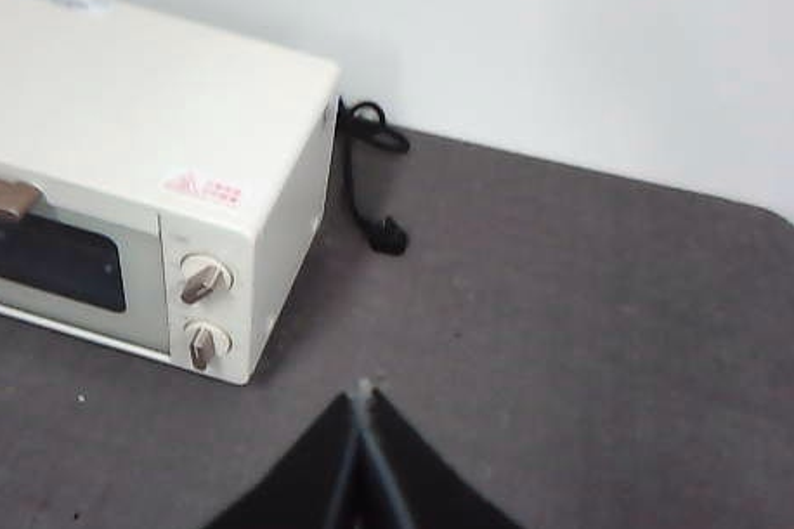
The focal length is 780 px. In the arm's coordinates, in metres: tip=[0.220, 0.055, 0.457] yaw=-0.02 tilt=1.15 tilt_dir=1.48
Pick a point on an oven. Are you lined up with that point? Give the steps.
Oven: at (59, 141)
Going straight down, the gripper lands: below the image
Error right in the image ≈ -0.163 m
Error up in the image ≈ 0.341 m
Image right, in the arm's axes = (cos(yaw), sin(yaw)) = (cos(-0.02), sin(-0.02)) = (1.000, -0.020)
Image up, in the arm's axes = (-sin(yaw), cos(yaw)) = (0.020, 1.000)
Move = error right × image right + error up × image up = -0.163 × (1.000, -0.020) + 0.341 × (0.020, 1.000) = (-0.156, 0.344) m
New position = tip + move = (0.220, 0.055) + (-0.156, 0.344) = (0.064, 0.399) m
Distance to move = √((-0.156)² + 0.344²) = 0.378 m
Lined up (within 0.02 m)? 0.378 ≥ 0.02, so no
